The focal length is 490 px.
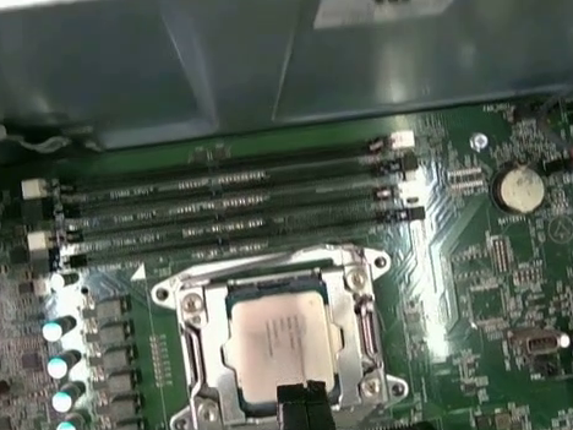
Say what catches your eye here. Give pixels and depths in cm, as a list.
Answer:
- motherboard (496,284): 21.7 cm
- cpu (280,341): 20.0 cm
- capacitors (64,363): 19.2 cm

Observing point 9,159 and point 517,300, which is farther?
point 517,300

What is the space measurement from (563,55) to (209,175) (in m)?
0.137

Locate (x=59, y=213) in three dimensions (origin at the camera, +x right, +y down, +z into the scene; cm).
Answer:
(-9.1, 0.0, 19.2)

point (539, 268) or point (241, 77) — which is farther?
point (539, 268)

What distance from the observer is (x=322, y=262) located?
8.12 inches

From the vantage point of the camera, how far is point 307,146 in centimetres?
20.9

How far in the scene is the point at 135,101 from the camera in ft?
0.492

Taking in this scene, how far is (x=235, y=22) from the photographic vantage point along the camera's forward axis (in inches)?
3.99

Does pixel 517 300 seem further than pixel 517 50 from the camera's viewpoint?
Yes

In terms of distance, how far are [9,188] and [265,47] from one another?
0.142 meters

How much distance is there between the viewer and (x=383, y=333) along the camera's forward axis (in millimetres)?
212

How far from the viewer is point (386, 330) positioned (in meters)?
0.212

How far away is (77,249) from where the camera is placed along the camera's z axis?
0.645 ft

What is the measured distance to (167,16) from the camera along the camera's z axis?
9.4 centimetres

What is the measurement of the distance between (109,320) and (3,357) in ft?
0.155

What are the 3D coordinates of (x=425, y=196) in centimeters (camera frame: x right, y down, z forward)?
(6.1, -0.8, 21.5)

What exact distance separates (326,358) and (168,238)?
0.272ft
